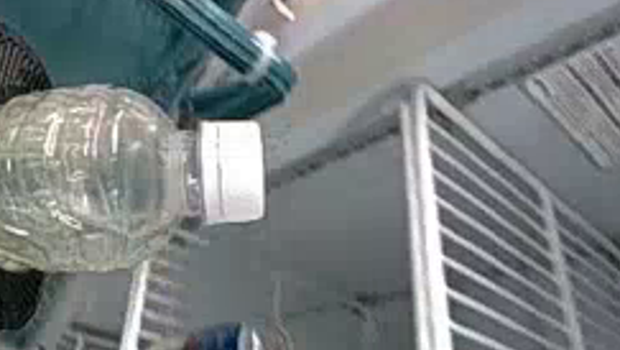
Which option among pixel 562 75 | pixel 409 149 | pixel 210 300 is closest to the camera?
pixel 409 149

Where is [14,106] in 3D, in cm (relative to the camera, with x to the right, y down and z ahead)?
(-7.9, -1.8, 13.8)

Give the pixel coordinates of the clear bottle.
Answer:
(75,172)

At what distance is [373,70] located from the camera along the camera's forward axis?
1.125ft

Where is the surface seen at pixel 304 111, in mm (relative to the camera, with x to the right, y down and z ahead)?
(-5, -43, 377)

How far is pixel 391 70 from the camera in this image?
34.2 cm

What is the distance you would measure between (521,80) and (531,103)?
0.079ft

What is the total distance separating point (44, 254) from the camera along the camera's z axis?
140 mm

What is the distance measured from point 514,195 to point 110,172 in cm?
34.4

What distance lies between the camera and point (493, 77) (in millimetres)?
346

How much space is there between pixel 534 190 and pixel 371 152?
0.124m

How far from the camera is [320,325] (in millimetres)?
707

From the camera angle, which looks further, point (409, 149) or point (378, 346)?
point (378, 346)

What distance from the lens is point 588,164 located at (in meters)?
0.428

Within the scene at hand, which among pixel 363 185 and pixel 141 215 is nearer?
pixel 141 215

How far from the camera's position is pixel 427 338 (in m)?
0.264

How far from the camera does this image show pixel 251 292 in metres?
0.638

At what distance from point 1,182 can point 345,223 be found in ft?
1.325
